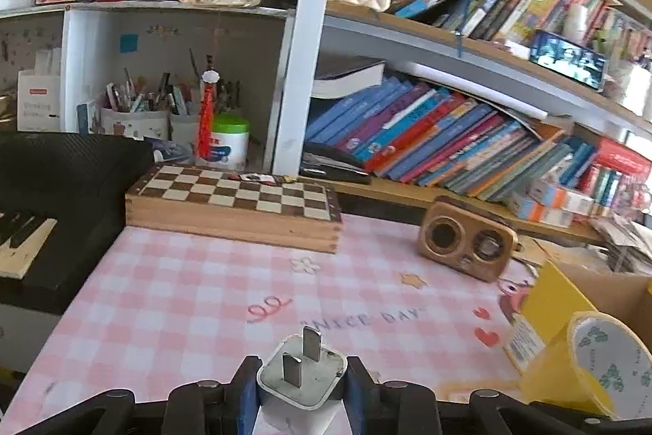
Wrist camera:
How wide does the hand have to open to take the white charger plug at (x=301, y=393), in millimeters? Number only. 28
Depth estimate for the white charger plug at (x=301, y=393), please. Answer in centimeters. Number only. 12.5
